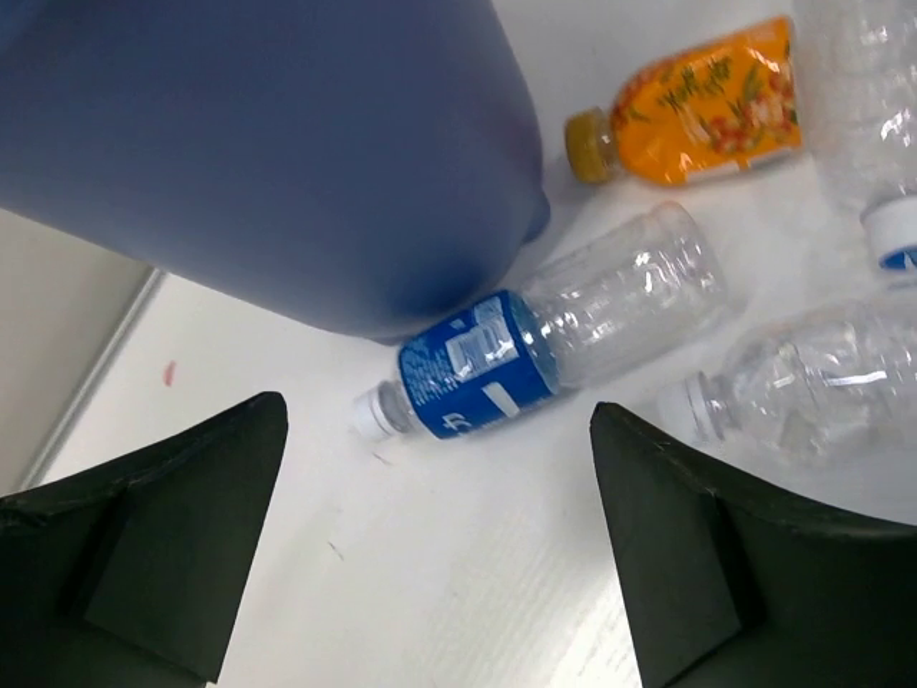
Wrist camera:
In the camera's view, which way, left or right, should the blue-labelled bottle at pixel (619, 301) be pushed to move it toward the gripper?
left
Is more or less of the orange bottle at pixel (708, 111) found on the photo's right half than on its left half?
more
